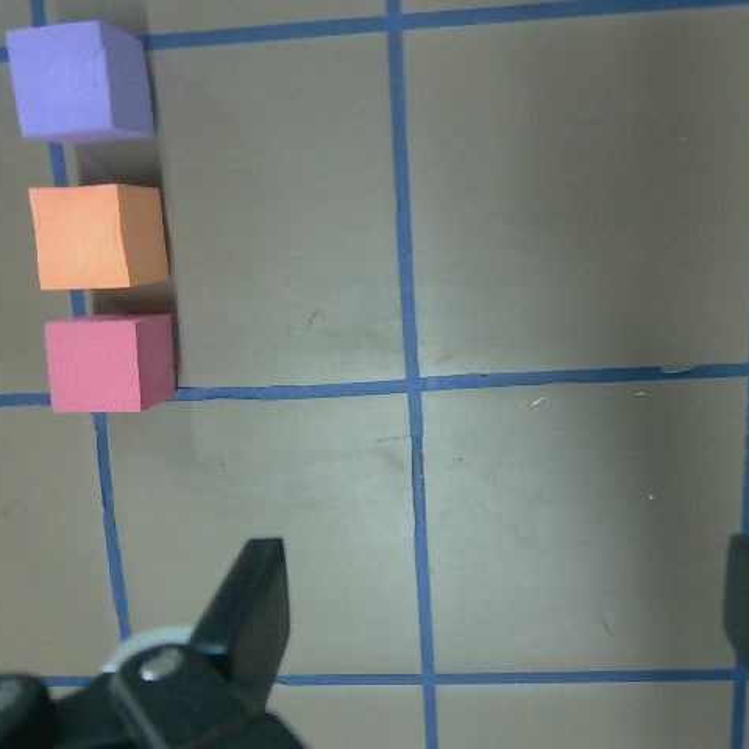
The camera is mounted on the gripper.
the purple block at column 81, row 77 L/R of the fingertips: Left.
sideways and up-down TCP shift to the orange block at column 99, row 234: 23.9cm left, then 6.1cm up.
the orange block at column 99, row 234 forward separation from the jaw tips along the approach axis: 30.9cm.
approach-axis distance from the fingertips to the purple block at column 81, row 77: 30.6cm.
